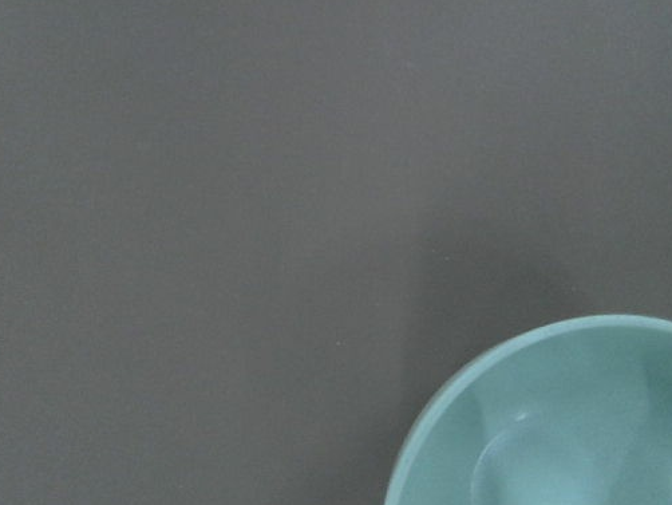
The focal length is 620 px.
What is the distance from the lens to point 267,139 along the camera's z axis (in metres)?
0.227

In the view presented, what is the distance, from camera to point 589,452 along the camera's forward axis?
0.740 ft

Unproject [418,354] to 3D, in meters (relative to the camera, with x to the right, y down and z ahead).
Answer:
(0.030, 0.037, 0.226)

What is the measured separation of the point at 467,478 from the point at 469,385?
0.059 meters

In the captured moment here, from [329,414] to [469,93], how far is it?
0.129m

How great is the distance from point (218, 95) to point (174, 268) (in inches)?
2.54

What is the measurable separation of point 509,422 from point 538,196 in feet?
0.275

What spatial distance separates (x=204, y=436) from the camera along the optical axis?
0.220 meters

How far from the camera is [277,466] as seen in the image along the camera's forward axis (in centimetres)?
22.1

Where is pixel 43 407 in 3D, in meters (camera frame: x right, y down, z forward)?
(-0.101, 0.053, 0.217)

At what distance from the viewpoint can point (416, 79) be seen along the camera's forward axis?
232 mm

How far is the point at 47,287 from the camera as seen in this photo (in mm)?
219

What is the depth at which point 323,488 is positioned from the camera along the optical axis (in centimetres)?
22.1

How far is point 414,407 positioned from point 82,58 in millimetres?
173

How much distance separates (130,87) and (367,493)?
16.8 centimetres

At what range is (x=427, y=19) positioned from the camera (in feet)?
0.765

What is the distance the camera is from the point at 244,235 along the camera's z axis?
0.224 metres

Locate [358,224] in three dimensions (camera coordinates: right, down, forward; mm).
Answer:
(8, -10, 227)
